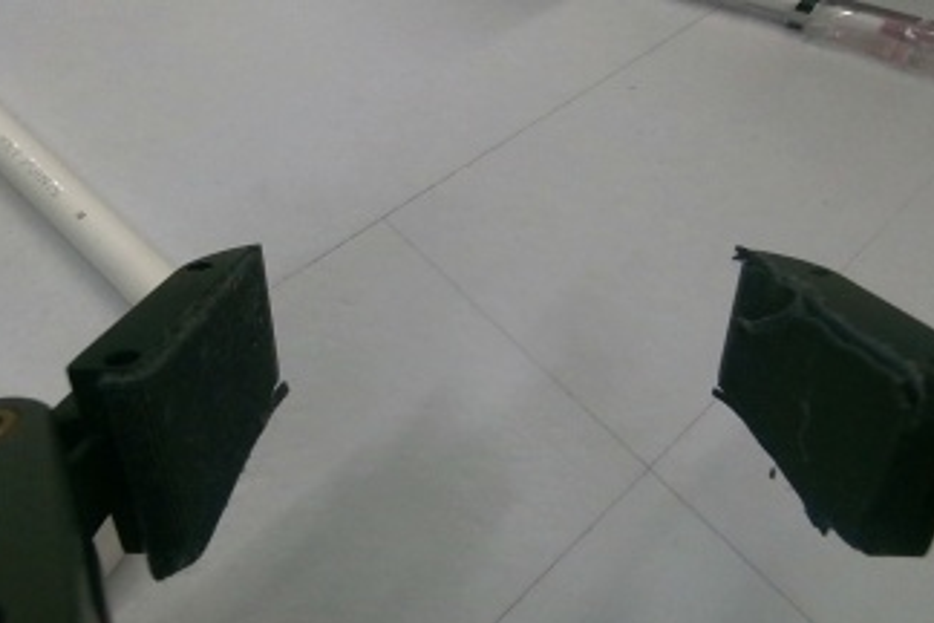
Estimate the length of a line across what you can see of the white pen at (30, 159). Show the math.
Physical span: about 1.2 cm
Endpoints: (9, 181), (42, 148)
Span in the image = sqrt((42 - 9)^2 + (181 - 148)^2) = 47 px
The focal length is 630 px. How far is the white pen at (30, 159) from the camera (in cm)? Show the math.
Distance from the camera = focal length * physical span / span in the image = 630 * 1.2 / 47 = 16.1 cm
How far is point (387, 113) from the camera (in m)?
0.189
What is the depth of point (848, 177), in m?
0.183
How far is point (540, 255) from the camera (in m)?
0.164
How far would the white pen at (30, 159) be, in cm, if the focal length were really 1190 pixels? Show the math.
Distance from the camera = focal length * physical span / span in the image = 1190 * 1.2 / 47 = 30.4 cm
